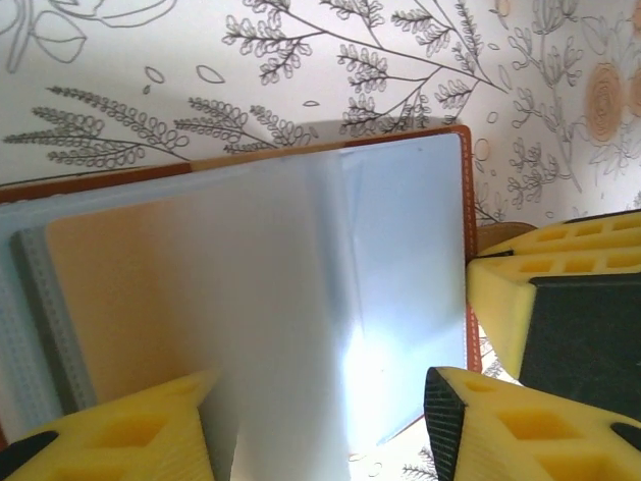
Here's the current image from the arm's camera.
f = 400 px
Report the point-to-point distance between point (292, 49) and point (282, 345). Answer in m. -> 0.082 m
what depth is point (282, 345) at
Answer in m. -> 0.110 m
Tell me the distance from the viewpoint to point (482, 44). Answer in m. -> 0.148 m
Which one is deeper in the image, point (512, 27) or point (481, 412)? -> Point (512, 27)
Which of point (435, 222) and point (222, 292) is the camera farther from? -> Point (435, 222)
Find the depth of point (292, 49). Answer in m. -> 0.110 m
